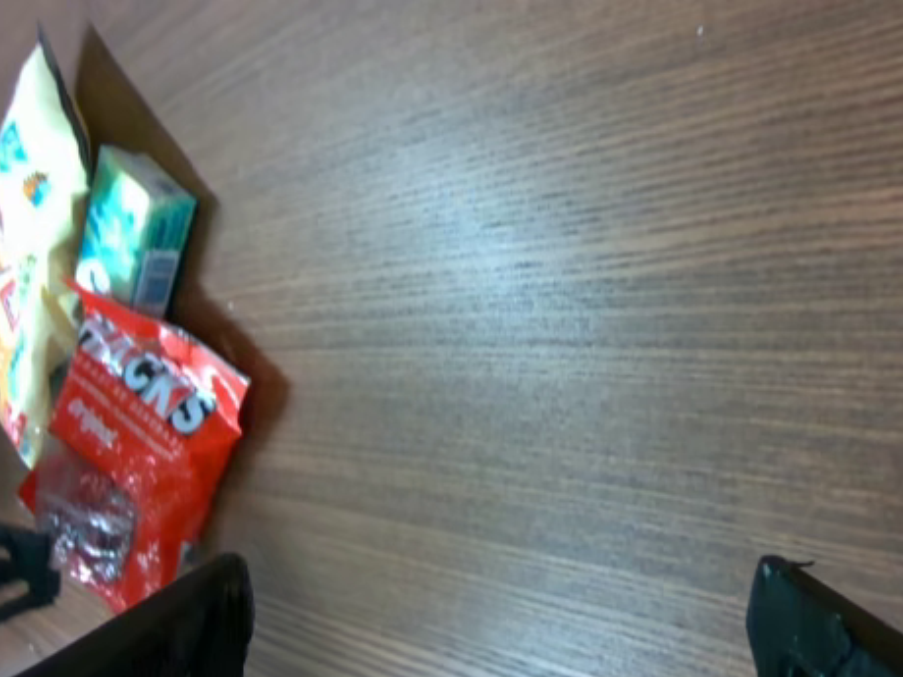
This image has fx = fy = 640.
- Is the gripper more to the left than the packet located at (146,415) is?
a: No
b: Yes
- a
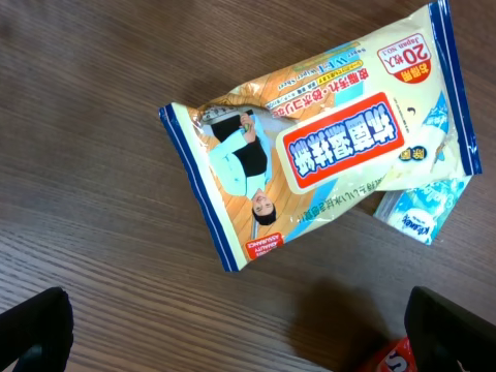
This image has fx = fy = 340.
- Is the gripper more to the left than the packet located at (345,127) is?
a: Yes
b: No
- a
